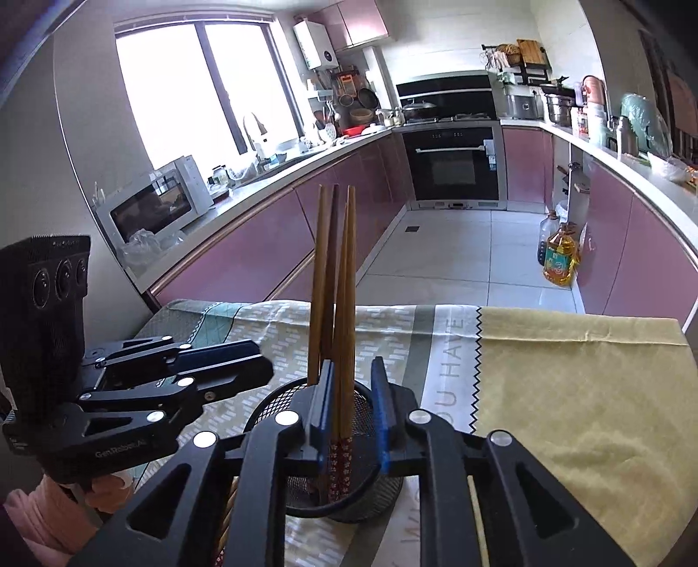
Query: how far between point x=548, y=132 and point x=135, y=345
In m, please. Roughly is fine. Just the number.
Result: 2.23
Query: Point x=548, y=132 nearer to the lens than point x=135, y=204?
Result: Nope.
Query: What distance is point x=467, y=131 from the camera at? In m, please. Roughly is fine. Just the number.
Result: 1.64
Query: Point x=502, y=266 vs point x=135, y=345: is the first one nearer the camera?
Result: Nope.
Query: Please tell me whether point x=155, y=346 or point x=136, y=315 is farther from the camera.
Result: point x=136, y=315
